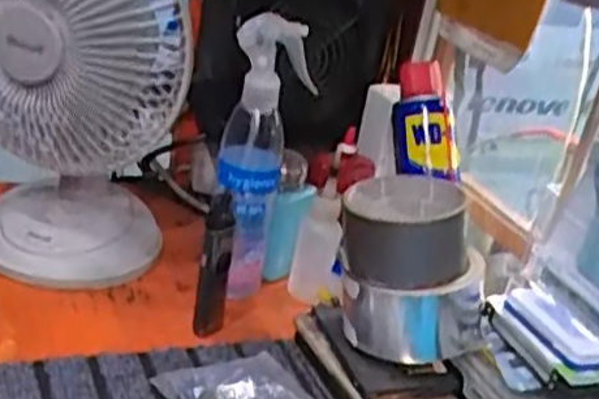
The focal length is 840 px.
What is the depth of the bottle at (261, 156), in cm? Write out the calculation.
Opposite edges: (279, 15), (234, 299)
Real size: about 22.3 cm
Apparent size = sqrt((279 - 234)^2 + (299 - 15)^2) = 288 px
Depth = focal length * real size / apparent size = 840 * 22.3 / 288 = 65.0 cm
